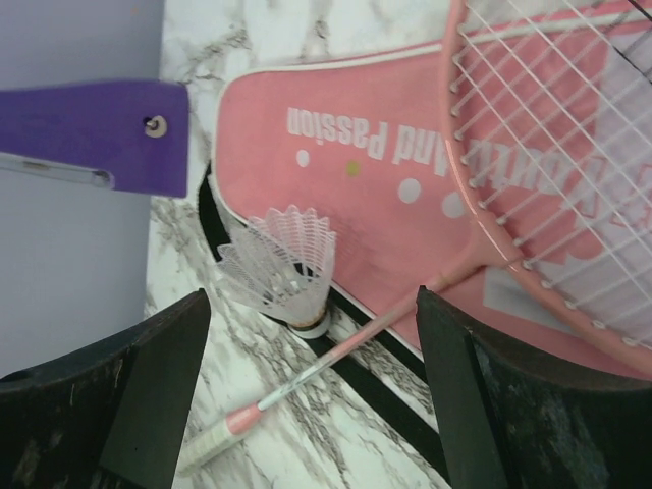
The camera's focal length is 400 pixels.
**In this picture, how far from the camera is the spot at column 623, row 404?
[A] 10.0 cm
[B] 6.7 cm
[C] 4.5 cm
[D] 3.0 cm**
C

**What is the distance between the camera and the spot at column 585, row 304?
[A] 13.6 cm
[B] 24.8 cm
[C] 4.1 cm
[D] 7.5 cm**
A

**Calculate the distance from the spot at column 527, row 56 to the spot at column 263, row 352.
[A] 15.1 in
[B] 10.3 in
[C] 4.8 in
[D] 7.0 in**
B

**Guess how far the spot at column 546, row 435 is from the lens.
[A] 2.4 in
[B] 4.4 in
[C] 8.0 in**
A

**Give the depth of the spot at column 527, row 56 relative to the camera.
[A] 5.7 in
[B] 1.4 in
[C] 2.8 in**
A

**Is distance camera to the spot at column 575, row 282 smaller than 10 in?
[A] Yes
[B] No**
A

